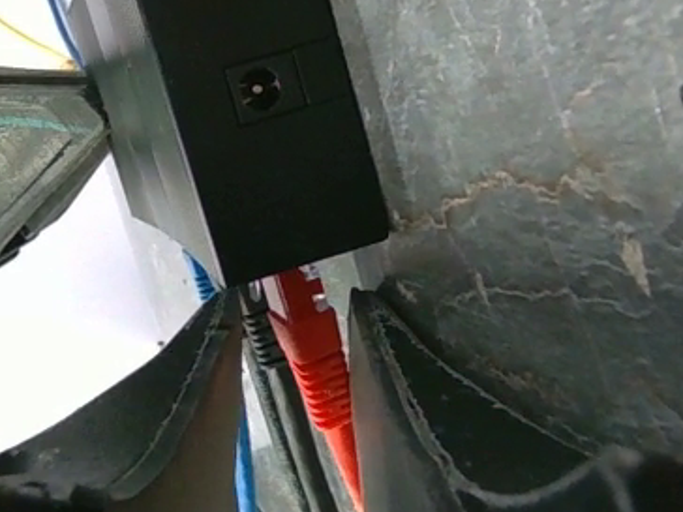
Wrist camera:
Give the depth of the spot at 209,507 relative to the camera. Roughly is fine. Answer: About 10 cm.
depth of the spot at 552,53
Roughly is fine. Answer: About 8 cm.
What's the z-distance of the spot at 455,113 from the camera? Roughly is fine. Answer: That's 10 cm.
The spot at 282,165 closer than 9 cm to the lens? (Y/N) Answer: N
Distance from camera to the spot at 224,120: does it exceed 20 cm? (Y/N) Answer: N
